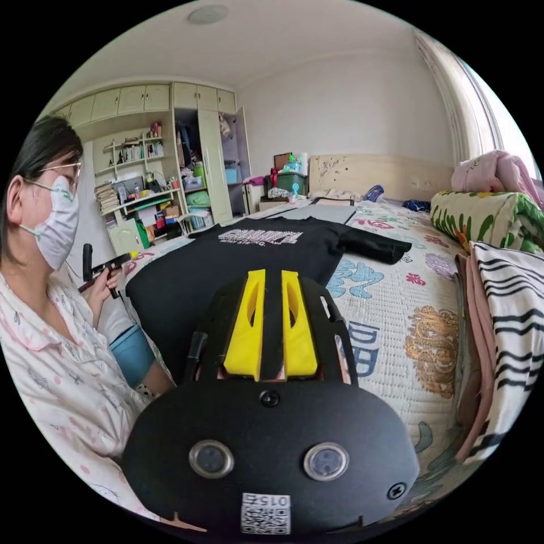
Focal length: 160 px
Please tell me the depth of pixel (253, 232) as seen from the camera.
895 mm
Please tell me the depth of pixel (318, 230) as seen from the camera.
777 mm
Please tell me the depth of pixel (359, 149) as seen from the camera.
2090 mm
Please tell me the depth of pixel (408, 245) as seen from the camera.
545 mm
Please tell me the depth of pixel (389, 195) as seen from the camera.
2170 mm
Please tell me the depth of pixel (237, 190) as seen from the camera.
3945 mm
